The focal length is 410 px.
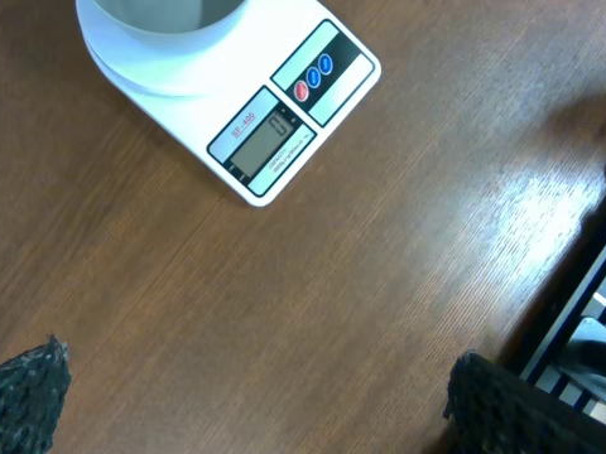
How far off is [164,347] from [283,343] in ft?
0.296

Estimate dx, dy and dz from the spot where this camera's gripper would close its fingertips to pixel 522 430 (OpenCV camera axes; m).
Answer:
(0.049, 0.003, -0.017)

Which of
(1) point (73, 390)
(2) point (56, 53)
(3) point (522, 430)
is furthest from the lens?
(2) point (56, 53)

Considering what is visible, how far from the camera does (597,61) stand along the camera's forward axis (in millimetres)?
374

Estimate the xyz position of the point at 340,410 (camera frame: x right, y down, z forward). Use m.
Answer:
(0.028, 0.141, 0.317)

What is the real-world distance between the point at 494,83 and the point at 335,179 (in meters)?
0.161

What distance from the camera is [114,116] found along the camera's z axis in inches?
12.26

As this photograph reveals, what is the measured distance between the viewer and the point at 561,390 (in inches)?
12.77

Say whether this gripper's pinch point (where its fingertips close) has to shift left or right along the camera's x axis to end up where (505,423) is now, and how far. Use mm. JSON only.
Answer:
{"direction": "right", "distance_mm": 49}

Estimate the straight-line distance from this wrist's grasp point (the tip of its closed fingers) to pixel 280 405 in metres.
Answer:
0.239

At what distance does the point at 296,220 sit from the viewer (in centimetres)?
32.4

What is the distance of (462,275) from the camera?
34.0cm

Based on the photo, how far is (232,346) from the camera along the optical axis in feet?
1.014

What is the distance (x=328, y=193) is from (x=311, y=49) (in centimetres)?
11.1

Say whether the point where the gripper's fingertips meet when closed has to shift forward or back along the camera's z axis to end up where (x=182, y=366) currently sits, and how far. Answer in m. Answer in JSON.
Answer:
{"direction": "forward", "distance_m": 0.208}

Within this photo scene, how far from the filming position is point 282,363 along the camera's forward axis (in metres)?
0.313

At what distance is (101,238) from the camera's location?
0.302 metres

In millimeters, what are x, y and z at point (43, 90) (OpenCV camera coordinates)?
(-205, -109, 306)

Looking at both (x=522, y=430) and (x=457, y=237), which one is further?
(x=457, y=237)

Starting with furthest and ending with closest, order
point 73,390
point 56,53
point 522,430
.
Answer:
point 56,53
point 73,390
point 522,430

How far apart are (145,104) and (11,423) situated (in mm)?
263

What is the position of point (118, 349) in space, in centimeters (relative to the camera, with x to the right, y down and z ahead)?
(-13.9, 9.3, 29.6)

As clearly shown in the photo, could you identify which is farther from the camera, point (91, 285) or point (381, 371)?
point (381, 371)

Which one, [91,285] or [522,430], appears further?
[91,285]

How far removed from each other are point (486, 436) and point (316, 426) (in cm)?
25.1

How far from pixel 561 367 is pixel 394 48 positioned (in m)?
0.280

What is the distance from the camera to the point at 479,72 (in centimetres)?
35.8
